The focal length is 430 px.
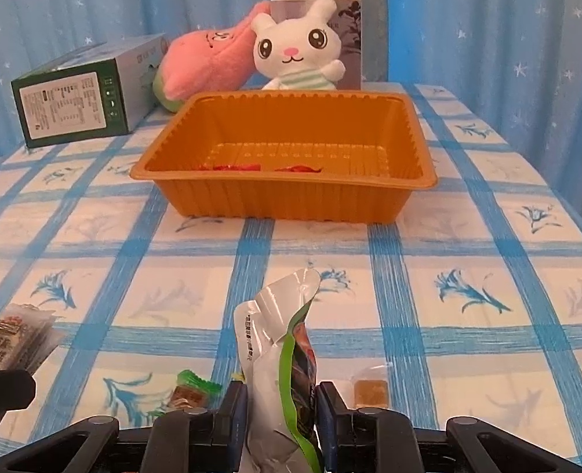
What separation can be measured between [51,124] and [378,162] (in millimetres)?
513

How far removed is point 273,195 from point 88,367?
21.2 cm

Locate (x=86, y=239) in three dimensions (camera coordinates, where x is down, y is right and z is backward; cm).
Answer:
(-0.1, -20.8, -40.7)

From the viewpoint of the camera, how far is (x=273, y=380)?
0.415 ft

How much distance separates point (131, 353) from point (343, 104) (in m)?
0.37

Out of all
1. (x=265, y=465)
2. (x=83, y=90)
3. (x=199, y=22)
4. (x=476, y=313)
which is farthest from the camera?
(x=199, y=22)

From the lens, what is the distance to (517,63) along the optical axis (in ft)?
2.36

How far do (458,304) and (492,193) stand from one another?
19.2 centimetres

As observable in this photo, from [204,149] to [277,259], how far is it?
217 mm

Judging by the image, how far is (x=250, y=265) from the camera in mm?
363

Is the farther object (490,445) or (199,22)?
(199,22)

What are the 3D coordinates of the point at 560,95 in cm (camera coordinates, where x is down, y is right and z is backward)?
(-28.9, 51.8, -69.3)

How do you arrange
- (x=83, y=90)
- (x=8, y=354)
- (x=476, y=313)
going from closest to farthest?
(x=8, y=354) < (x=476, y=313) < (x=83, y=90)

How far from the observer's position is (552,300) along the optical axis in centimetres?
31.0

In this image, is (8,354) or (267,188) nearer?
(8,354)

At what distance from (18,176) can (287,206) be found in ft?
1.40

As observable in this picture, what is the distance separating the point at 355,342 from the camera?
0.952 feet

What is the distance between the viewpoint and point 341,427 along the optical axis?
0.305 ft

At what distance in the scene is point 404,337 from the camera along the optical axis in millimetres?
291

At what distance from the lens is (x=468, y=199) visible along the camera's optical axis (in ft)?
1.43

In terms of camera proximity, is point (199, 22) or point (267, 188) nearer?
point (267, 188)

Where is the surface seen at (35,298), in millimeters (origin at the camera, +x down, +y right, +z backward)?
(50, -229, -337)

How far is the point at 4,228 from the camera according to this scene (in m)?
0.44
